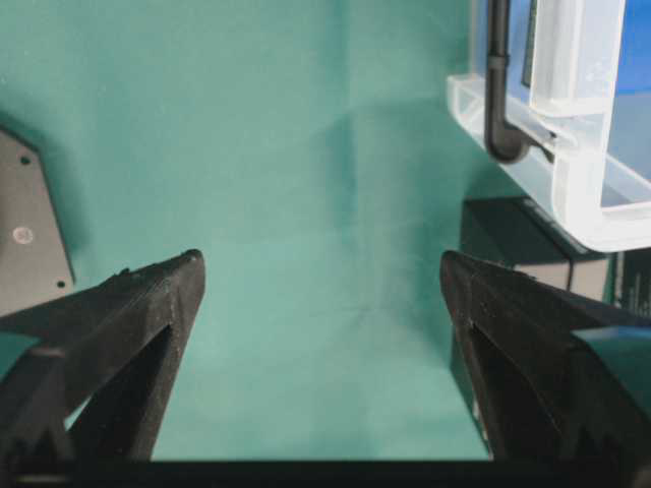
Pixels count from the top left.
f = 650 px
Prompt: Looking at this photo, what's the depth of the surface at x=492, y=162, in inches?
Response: 16.6 inches

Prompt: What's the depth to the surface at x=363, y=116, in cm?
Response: 39.2 centimeters

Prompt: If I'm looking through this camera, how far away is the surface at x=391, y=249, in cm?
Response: 43.5 centimeters

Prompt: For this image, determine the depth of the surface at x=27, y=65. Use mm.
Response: 352 millimeters

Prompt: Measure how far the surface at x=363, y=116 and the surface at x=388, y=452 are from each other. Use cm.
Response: 27.9 centimeters

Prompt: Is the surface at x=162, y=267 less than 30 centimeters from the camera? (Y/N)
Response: Y

